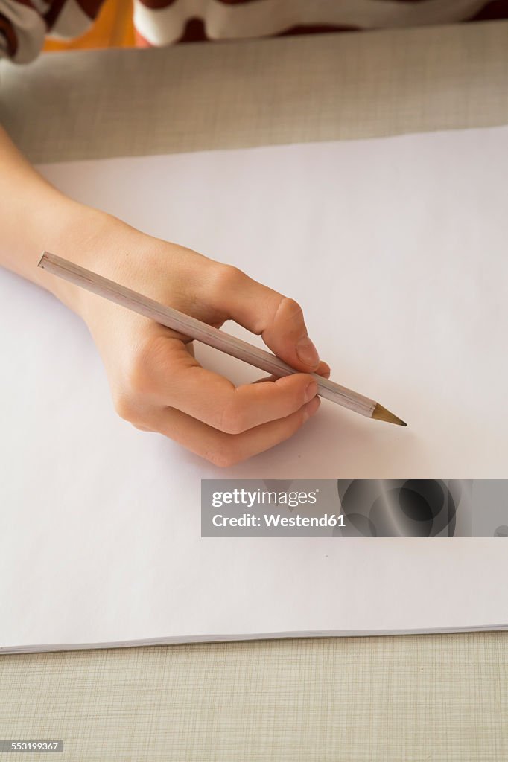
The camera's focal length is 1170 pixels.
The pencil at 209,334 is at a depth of 48 cm.
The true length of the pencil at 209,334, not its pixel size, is 16 cm.
